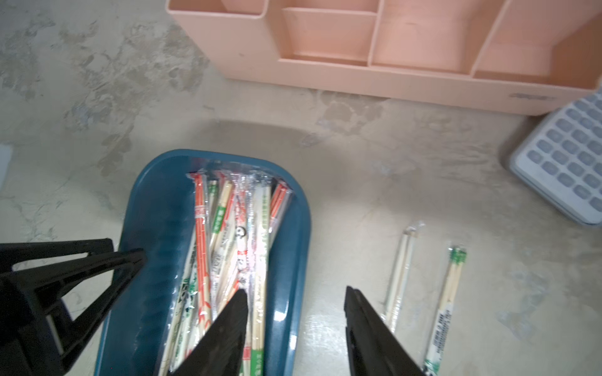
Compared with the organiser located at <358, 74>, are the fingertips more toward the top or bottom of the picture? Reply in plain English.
The fingertips are nearer the bottom of the picture than the organiser located at <358, 74>.
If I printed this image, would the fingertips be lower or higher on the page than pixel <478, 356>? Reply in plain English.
The fingertips are higher in the image.
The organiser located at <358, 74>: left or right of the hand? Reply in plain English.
With respect to the fingers, the organiser located at <358, 74> is located on the right.
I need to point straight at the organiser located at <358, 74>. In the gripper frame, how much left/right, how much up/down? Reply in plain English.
To center the organiser located at <358, 74> on the tool axis, the gripper moves 54 mm to the right and 87 mm up.
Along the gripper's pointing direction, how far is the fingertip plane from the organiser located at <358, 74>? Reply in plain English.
Along the gripper's pointing direction, the organiser located at <358, 74> lies ahead of the fingertips by 154 mm.
